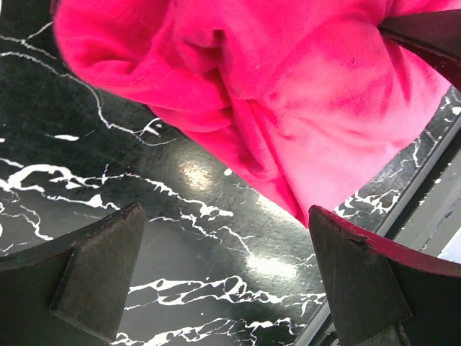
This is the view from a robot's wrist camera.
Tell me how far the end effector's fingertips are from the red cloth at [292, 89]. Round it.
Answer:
7 cm
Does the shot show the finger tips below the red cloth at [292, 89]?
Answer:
yes
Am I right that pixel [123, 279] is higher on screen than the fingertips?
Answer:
no
